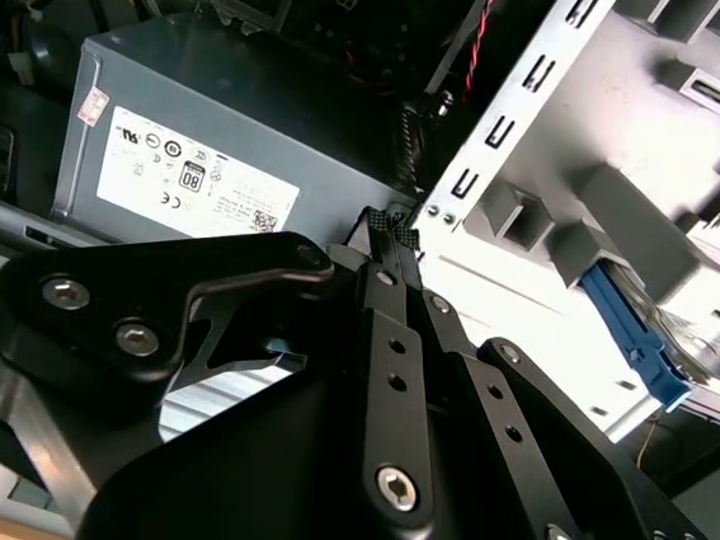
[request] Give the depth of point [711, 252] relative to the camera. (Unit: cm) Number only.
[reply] 37.4
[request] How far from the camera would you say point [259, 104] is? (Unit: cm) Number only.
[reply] 20.7
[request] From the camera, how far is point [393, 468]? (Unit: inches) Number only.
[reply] 2.6
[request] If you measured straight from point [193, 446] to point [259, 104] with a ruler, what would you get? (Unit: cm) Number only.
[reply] 17.0
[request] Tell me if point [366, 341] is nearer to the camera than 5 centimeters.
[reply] no
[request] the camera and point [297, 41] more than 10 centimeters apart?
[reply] yes
